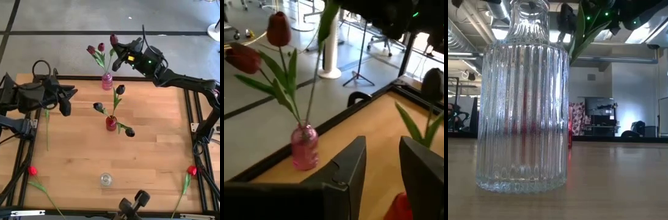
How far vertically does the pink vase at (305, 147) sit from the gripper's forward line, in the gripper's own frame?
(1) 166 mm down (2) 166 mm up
1
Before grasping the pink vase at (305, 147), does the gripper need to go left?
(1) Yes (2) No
1
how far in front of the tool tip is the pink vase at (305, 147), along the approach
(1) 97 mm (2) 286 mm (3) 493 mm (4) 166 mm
2
